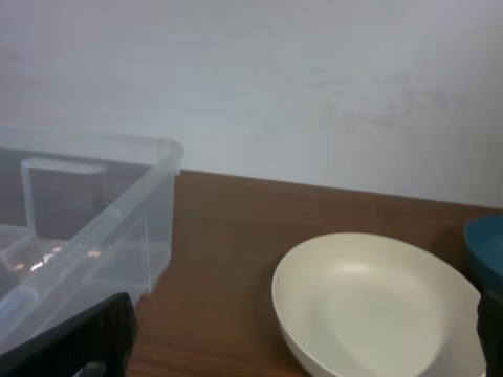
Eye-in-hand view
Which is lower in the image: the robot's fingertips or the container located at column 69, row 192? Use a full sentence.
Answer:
The robot's fingertips are lower in the image.
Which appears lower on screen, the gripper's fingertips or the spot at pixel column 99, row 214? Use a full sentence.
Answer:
In the picture, the gripper's fingertips appear lower than the spot at pixel column 99, row 214.
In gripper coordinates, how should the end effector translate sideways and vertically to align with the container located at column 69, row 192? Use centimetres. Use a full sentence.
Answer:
Aligning the claw with the container located at column 69, row 192 in the end effector's frame takes 26.5 centimetres left and 9.4 centimetres down.
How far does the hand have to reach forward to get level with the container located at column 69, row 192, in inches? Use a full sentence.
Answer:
Along the gripper's pointing direction, the container located at column 69, row 192 lies ahead of the fingertips by 10.9 inches.
